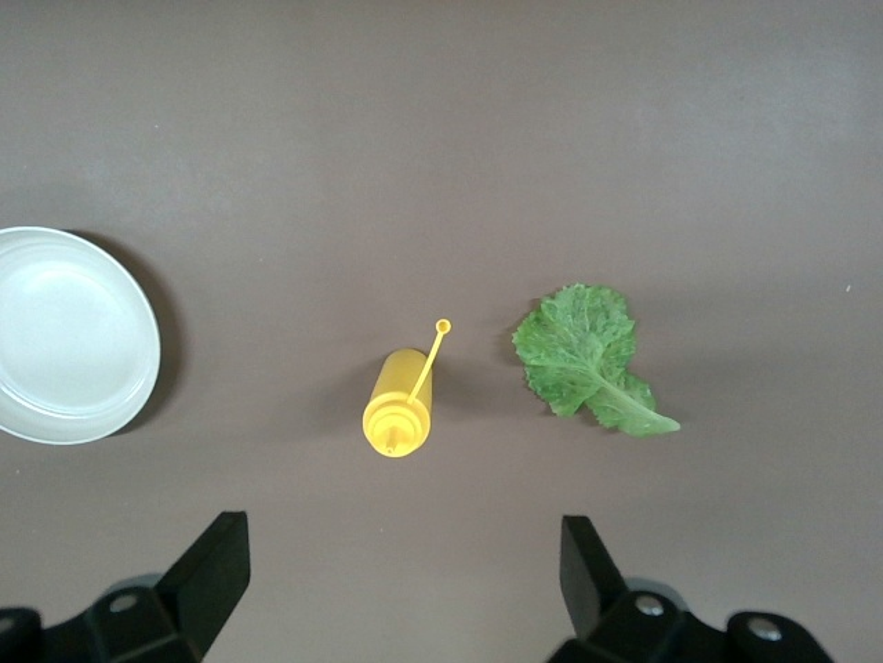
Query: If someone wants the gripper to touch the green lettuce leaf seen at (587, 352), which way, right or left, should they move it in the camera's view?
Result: right
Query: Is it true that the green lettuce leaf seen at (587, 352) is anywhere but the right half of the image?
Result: no
